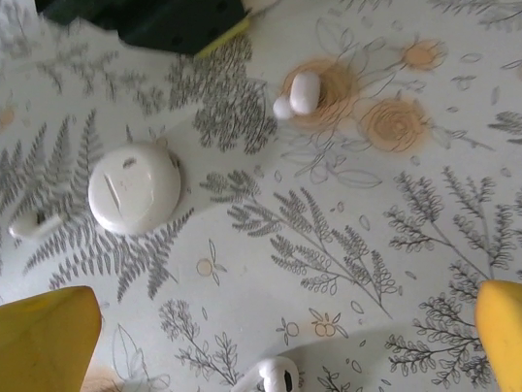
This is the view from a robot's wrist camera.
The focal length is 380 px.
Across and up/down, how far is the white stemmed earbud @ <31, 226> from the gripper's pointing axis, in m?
Left 0.145 m, down 0.055 m
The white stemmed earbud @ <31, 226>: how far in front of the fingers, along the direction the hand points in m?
Roughly 0.110 m
